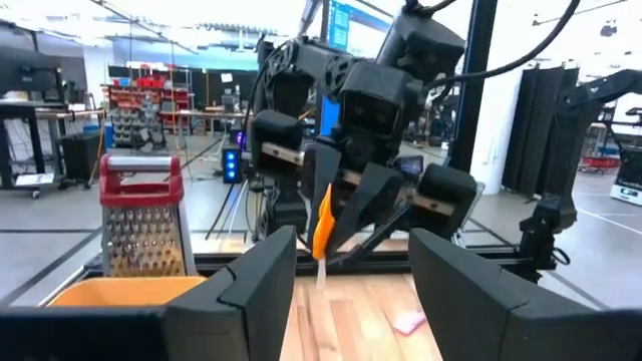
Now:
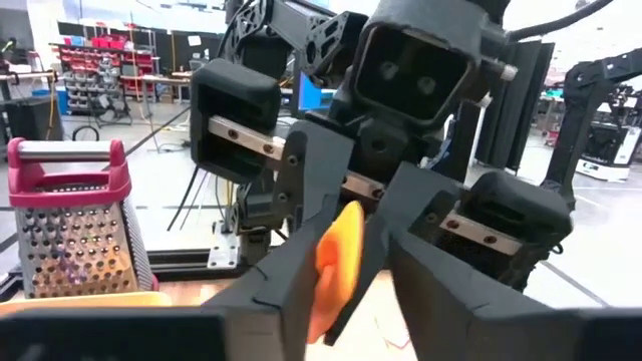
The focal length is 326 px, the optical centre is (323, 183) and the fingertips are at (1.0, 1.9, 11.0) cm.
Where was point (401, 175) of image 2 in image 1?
[368, 169]
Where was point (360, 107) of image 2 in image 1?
[347, 131]
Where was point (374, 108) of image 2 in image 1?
[355, 131]
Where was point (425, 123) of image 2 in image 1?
[387, 137]
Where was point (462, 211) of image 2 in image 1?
[417, 191]
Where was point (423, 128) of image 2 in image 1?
[386, 141]
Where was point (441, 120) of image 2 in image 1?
[398, 135]
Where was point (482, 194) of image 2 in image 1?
[424, 179]
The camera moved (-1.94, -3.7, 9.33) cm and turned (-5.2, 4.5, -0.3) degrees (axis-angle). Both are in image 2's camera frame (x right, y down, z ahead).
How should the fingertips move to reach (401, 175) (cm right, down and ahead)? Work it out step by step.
In image 1: (368, 169)
Lens distortion: small
Corrected for the turn = (368, 169) rotated by (5.2, -4.5, 0.3) degrees = (343, 140)
Disparity in x = 343 - 401 = -58 px
Pixels from centre = 343 - 323 = 20 px
Depth = (focal length * move right - pixels from centre * move ahead) / disparity = (326 * (-1.94) - 20 * 9.33) / (-58) = (-632.44 - 186.6) / (-58) = -819.04 / (-58) = 14.1 cm
Right of the camera = (x - centre x) * depth / focal length = (401 - 323) * 14.1 / 326 = 3.4 cm
Down from the camera = (y - centre y) * depth / focal length = (175 - 183) * 14.1 / 326 = -0.3 cm
From the fingertips = (right, down, depth) - fingertips = (3.4, -0.3, 14.1) - (1.0, 1.9, 11.0) = (2.4, -2.2, 3.1) cm
Between the fingers? no
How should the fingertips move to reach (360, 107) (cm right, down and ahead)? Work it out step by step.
In image 1: (347, 131)
Lens distortion: small
Corrected for the turn = (347, 131) rotated by (5.2, -4.5, 0.3) degrees = (322, 100)
Disparity in x = 322 - 360 = -38 px
Pixels from centre = 322 - 323 = -1 px
Depth = (focal length * move right - pixels from centre * move ahead) / disparity = (326 * (-1.94) - (-1) * 9.33) / (-38) = (-632.44 - (-9.33)) / (-38) = -623.11 / (-38) = 16.4 cm
Right of the camera = (x - centre x) * depth / focal length = (360 - 323) * 16.4 / 326 = 1.9 cm
Down from the camera = (y - centre y) * depth / focal length = (107 - 183) * 16.4 / 326 = -3.8 cm
From the fingertips = (right, down, depth) - fingertips = (1.9, -3.8, 16.4) - (1.0, 1.9, 11.0) = (0.9, -5.7, 5.4) cm
Between the fingers? no
